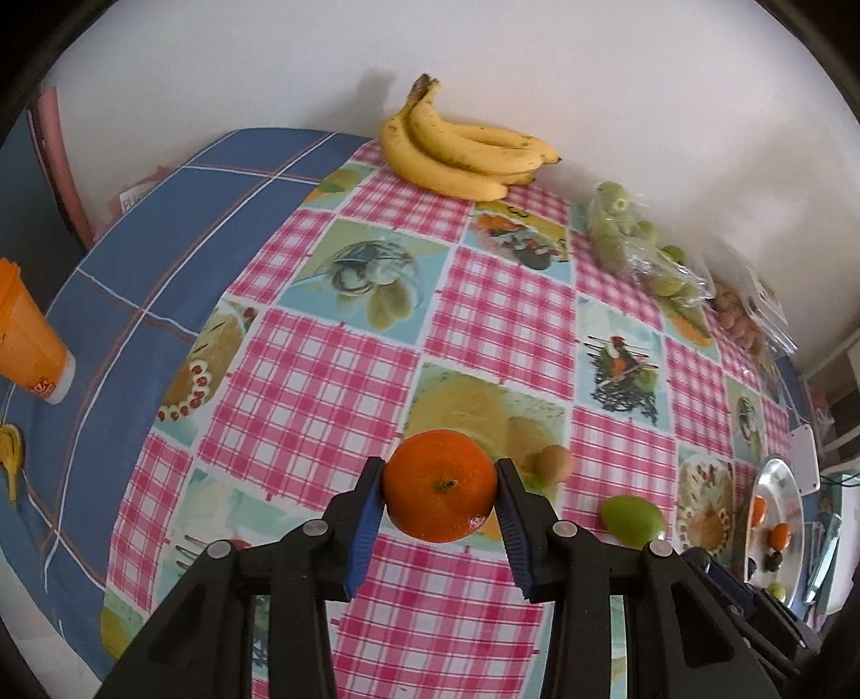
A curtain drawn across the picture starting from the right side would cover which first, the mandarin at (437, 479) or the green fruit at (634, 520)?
the green fruit

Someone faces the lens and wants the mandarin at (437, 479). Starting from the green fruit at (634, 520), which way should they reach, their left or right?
right

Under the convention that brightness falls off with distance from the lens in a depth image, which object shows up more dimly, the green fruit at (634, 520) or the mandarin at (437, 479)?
the green fruit

